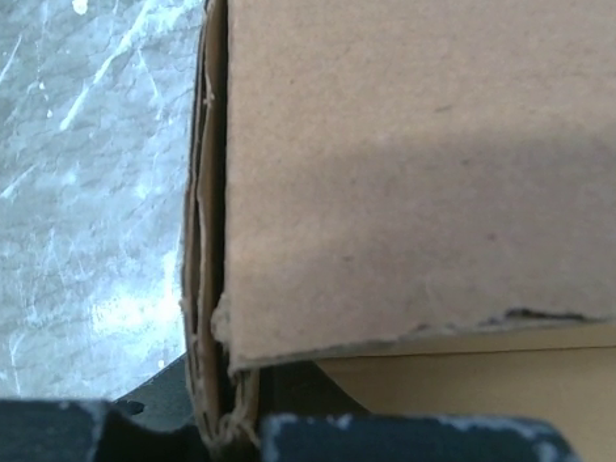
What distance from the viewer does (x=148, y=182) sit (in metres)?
0.245

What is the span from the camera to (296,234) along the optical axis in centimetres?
7.0

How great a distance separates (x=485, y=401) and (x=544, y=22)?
176mm

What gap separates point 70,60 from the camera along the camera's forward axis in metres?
0.257

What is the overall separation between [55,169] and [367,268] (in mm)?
223

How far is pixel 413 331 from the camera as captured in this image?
0.065 meters

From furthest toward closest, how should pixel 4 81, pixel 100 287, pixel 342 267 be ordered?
pixel 4 81
pixel 100 287
pixel 342 267

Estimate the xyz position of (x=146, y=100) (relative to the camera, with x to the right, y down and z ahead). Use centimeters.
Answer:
(-8.1, -6.5, 25.4)

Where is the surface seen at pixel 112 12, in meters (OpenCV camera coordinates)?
(-0.102, -0.113, 0.264)

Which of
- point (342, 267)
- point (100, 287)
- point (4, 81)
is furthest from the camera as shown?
point (4, 81)

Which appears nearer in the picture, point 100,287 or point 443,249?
point 443,249

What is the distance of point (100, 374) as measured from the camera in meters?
0.226

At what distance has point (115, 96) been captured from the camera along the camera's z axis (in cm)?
25.4

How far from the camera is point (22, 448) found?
31mm

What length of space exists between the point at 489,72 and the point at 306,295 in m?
0.044

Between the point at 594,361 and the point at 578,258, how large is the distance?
0.185m

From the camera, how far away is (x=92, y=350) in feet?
0.748

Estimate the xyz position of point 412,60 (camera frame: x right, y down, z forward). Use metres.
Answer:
(0.016, -0.026, 0.081)

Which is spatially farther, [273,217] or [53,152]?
[53,152]

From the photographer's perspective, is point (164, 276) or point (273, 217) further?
point (164, 276)

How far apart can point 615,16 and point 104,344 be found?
0.220 m

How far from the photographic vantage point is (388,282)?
0.222ft
